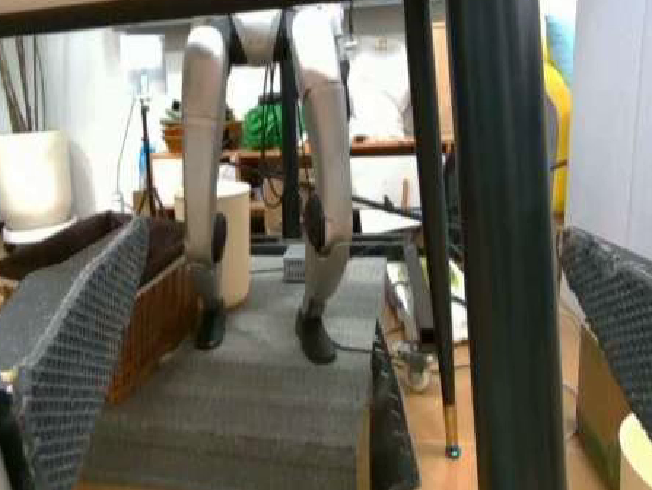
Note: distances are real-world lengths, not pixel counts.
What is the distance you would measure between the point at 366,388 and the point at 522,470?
2.679 feet

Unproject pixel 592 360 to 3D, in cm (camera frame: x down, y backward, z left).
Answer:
(18.1, -101.8, -55.6)

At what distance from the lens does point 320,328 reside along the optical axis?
122.8 cm

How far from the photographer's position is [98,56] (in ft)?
8.59

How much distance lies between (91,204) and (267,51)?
2.12 m

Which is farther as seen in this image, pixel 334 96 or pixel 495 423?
pixel 334 96

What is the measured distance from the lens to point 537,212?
26.4 cm

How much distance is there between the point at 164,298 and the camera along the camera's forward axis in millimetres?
1157

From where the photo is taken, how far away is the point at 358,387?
1.07 metres

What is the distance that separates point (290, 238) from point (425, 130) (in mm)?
1132

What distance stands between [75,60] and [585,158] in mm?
2606

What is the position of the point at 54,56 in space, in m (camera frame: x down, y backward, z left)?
(-0.831, -2.660, 1.591)

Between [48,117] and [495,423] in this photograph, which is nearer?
[495,423]

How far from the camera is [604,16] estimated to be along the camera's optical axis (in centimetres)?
136.0

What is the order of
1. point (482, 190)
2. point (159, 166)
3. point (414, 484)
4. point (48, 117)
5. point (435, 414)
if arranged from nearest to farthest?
point (482, 190), point (414, 484), point (435, 414), point (159, 166), point (48, 117)

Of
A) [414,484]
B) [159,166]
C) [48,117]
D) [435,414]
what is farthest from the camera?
[48,117]

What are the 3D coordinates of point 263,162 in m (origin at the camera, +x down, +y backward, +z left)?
(-0.294, -2.233, 0.298)

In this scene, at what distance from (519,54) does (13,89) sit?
2.86 metres

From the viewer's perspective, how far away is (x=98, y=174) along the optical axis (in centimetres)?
273.8

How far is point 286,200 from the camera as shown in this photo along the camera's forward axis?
1962 millimetres

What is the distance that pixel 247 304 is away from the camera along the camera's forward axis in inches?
58.57

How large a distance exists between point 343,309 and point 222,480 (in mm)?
581

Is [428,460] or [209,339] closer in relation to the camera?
[428,460]
